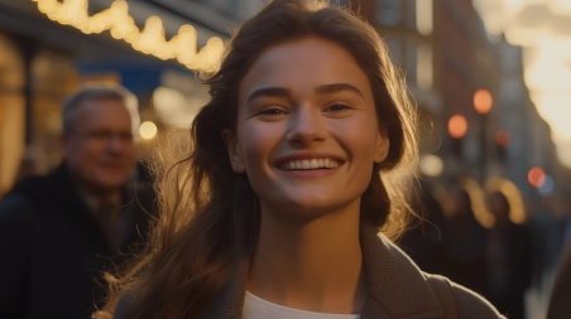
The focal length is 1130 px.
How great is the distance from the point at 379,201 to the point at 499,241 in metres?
8.30

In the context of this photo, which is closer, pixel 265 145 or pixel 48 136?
pixel 265 145

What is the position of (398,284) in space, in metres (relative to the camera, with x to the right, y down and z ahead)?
(0.26, 0.29, 2.62)

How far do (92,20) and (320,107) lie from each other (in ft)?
62.2

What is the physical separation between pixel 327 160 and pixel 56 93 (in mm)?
17772

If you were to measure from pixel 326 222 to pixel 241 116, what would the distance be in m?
0.34

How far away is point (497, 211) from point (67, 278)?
758 cm

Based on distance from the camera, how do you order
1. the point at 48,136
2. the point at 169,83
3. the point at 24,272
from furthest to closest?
the point at 48,136, the point at 169,83, the point at 24,272

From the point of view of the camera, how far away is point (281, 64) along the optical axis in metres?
2.73

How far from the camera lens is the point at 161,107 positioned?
1372 centimetres

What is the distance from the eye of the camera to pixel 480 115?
14.9 metres

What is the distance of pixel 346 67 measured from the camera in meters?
2.74

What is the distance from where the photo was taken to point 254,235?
289 cm

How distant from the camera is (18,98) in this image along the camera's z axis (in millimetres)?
18381

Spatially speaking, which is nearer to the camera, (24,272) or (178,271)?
(178,271)

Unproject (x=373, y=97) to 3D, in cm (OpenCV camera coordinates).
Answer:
(22, -15, 280)

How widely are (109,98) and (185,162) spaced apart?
1.98 meters

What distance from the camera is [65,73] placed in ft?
66.6

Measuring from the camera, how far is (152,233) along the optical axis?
11.0 ft

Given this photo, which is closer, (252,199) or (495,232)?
(252,199)

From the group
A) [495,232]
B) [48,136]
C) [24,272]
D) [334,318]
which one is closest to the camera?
[334,318]

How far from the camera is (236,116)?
2.90 meters

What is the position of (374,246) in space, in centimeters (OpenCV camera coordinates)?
(22, 21, 276)
